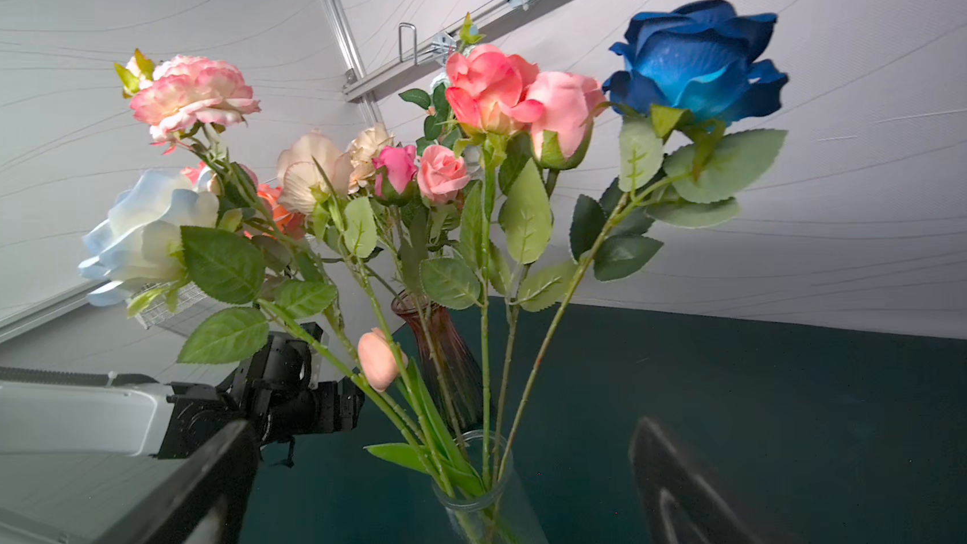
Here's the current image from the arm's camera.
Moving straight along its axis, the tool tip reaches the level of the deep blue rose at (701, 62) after 13 cm.
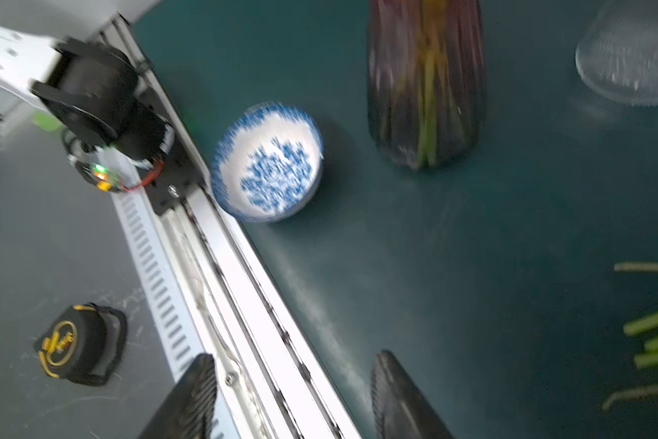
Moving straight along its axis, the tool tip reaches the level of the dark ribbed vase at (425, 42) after 20 cm.
